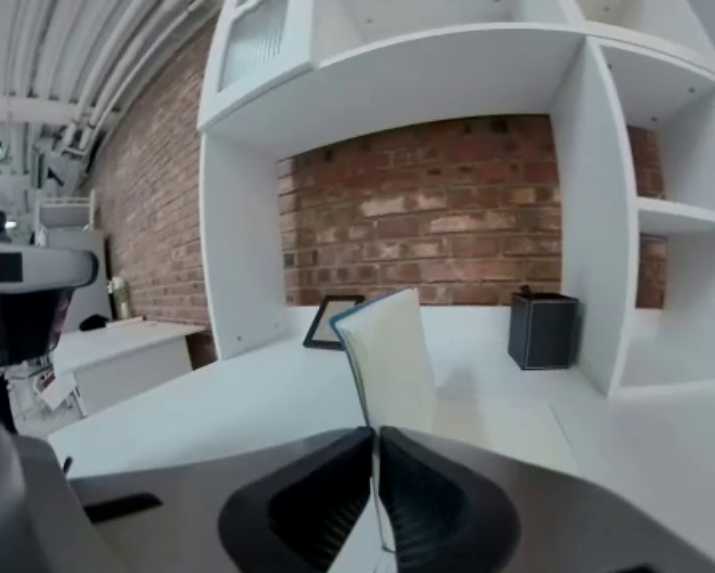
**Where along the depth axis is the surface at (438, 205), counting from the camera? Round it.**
55 centimeters

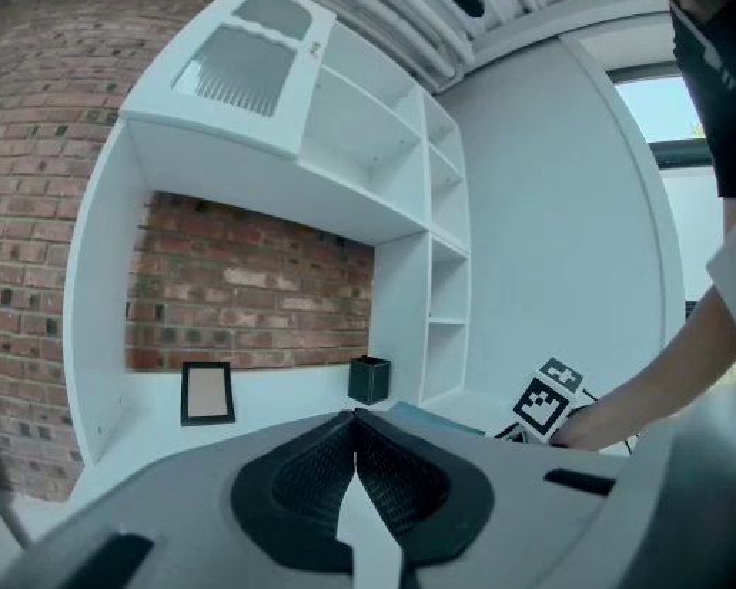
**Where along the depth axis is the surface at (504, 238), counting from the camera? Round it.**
93 centimeters

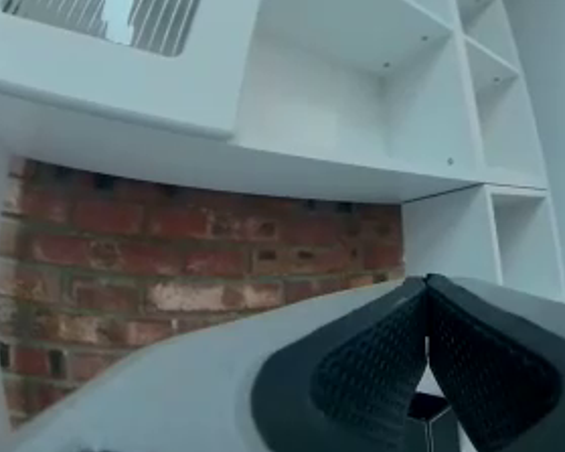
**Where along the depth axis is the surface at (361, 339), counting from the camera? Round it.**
8 centimeters

